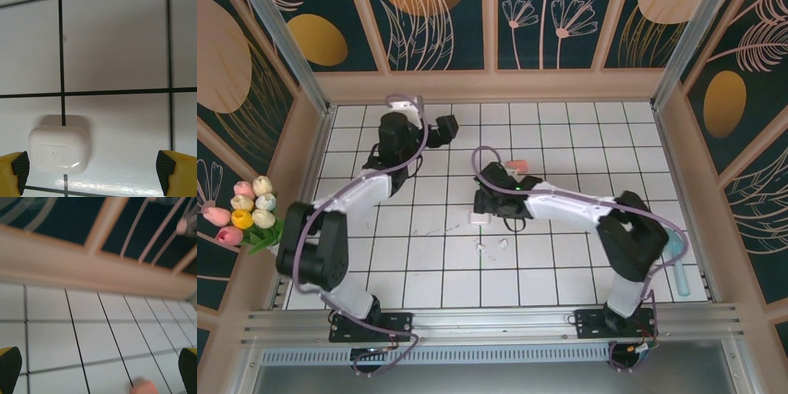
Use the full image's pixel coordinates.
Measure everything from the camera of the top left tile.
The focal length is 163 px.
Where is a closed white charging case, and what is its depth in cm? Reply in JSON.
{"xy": [59, 149], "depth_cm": 14.6}
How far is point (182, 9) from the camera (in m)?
0.135
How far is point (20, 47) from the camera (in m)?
0.174
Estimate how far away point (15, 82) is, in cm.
17.6
